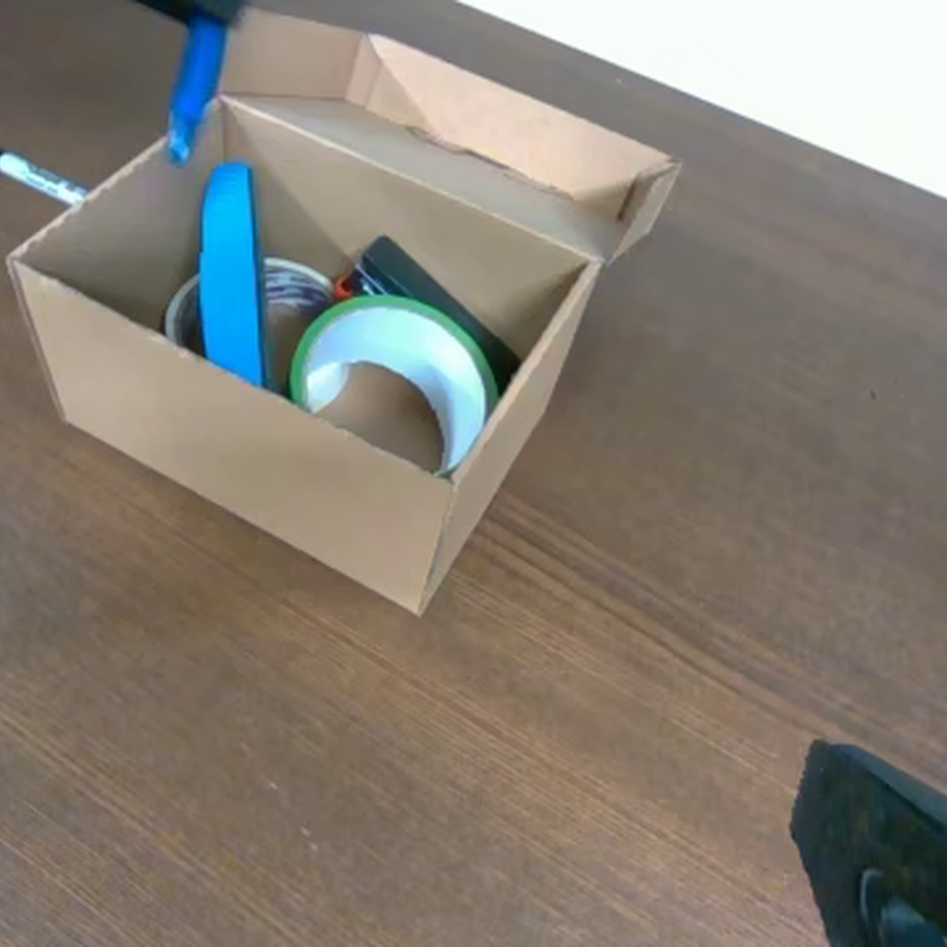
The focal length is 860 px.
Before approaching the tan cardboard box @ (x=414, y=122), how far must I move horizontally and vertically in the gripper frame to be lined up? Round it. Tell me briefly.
Shift 1cm right and 5cm up.

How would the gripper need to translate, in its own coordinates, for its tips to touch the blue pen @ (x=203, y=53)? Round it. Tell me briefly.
Move the gripper 7cm left, 8cm up and 28cm forward.

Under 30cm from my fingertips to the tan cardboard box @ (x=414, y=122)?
No

